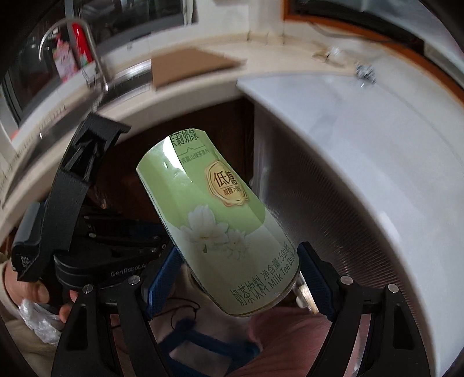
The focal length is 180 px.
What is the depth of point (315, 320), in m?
0.28
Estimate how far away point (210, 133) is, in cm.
30.0
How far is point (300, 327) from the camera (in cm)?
28.3
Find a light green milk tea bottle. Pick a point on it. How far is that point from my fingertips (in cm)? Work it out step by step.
Where the fingertips would meet: pixel (240, 246), depth ~ 12.9 cm
Light green milk tea bottle: pixel (214, 220), depth ~ 9.0 cm
Forward = object depth - fingertip depth = 9.0 - 12.9 = -3.9 cm
Right of the fingertips ~ -1.4 cm
Down from the fingertips ~ -2.4 cm
Total distance = sqrt(forward**2 + right**2 + down**2) = sqrt((-3.9)**2 + (-1.4)**2 + (-2.4)**2) = 4.8 cm
